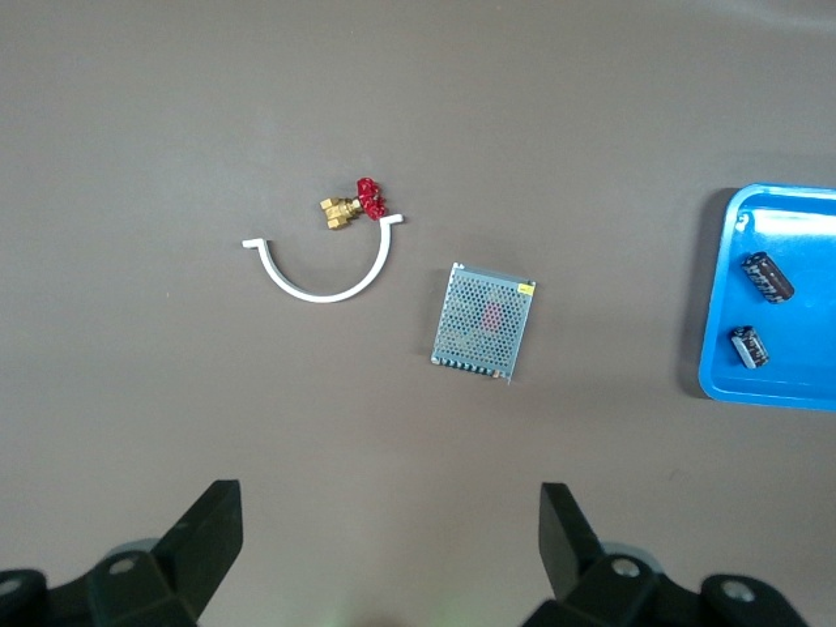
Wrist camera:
(1) From the camera's view, which side of the capacitor at pixel x=764, y=273 should I push, left or right, to slide it away from the red valve at pixel x=372, y=203?
Solution: left
(2) After exchanging the two side halves of this picture, would the right half contain the capacitor at pixel x=764, y=273?
Solution: no
